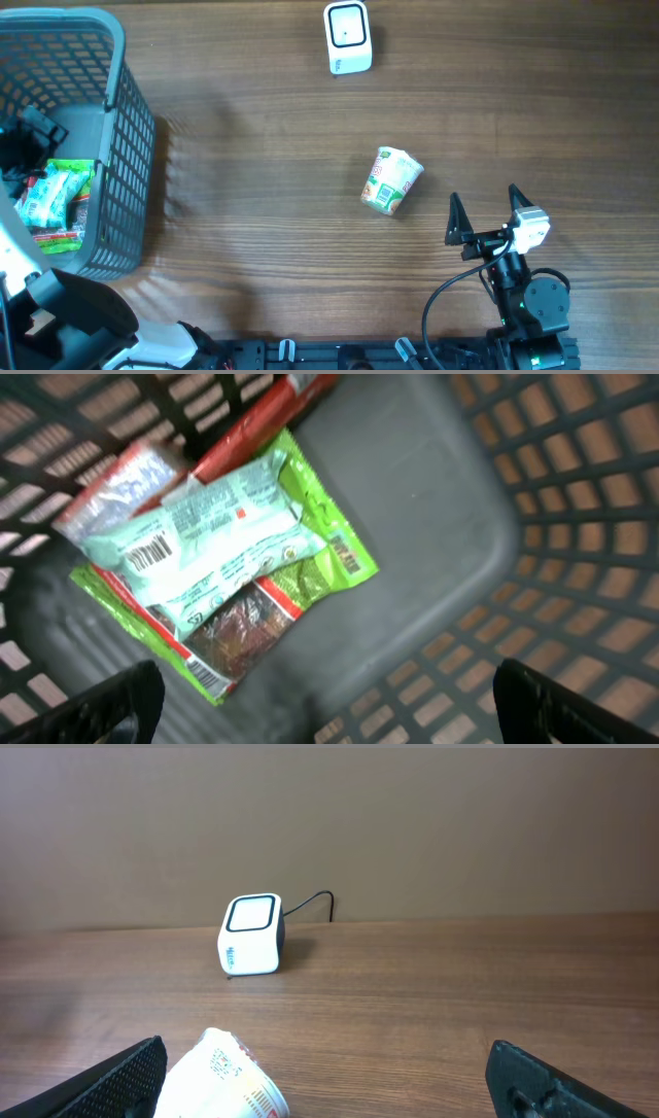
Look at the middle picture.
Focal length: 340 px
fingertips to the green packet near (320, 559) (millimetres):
165
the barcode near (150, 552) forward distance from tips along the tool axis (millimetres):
98
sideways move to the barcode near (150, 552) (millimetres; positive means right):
-100
